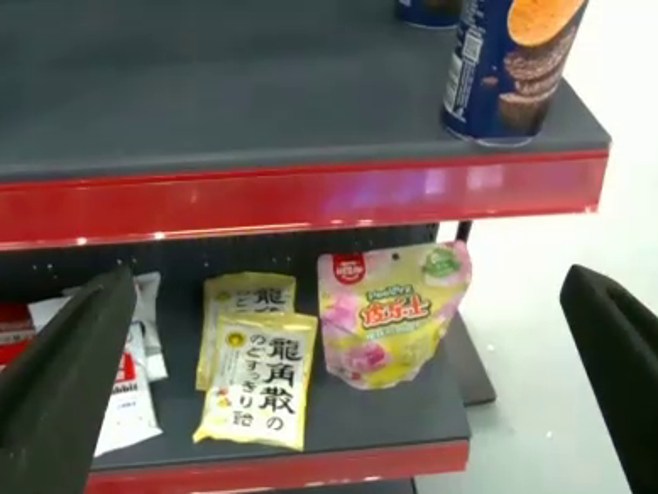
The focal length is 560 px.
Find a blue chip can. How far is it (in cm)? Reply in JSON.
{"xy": [516, 32], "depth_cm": 28.5}
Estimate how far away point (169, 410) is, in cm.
70.8
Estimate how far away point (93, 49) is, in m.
0.44
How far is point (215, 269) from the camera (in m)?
0.85
